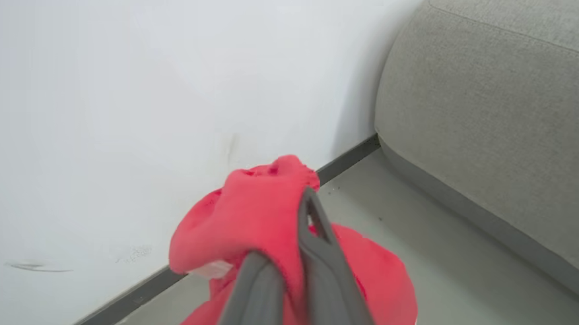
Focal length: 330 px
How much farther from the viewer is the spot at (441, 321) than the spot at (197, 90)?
8.5 centimeters
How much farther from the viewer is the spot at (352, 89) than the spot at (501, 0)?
15.9 centimeters
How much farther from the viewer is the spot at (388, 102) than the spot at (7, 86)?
23.8 centimeters
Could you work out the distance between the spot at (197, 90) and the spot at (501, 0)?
35.7 centimeters
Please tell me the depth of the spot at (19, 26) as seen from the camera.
22.6 centimeters
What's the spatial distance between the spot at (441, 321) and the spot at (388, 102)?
31.4 centimeters
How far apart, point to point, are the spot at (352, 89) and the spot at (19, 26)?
40.7 centimeters
